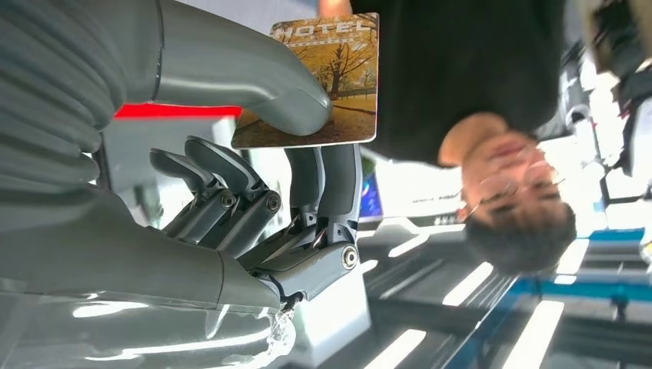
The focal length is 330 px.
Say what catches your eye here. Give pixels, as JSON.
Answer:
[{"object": "hotel card", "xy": [330, 85]}]

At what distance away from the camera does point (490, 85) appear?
652 millimetres

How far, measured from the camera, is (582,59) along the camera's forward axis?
5.842ft
